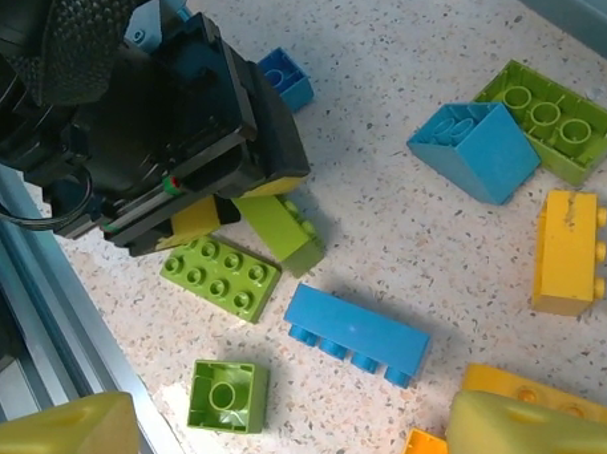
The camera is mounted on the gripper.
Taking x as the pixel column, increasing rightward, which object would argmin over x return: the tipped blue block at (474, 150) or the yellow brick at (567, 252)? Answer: the tipped blue block
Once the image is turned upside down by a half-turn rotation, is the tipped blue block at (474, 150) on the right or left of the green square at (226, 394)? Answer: left
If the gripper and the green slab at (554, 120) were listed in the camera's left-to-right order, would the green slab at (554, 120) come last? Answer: yes
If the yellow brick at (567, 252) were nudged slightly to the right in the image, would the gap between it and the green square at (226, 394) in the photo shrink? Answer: no
